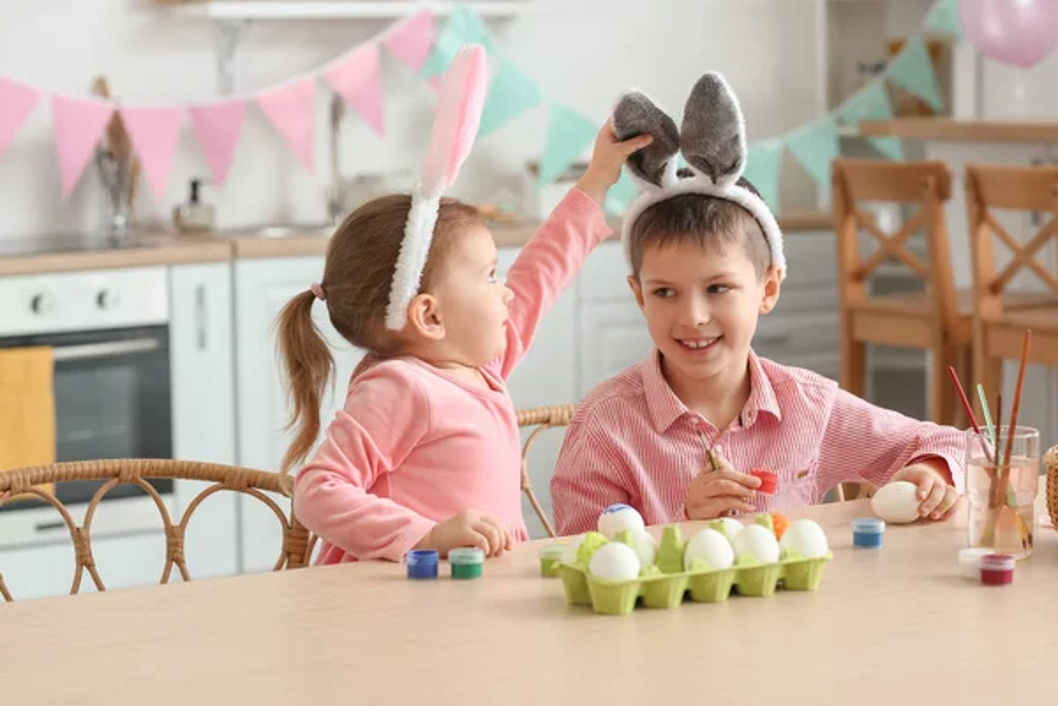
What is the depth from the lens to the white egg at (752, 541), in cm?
256.2
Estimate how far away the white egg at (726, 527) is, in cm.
259.8
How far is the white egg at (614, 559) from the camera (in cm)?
249.5
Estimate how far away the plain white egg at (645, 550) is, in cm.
255.6
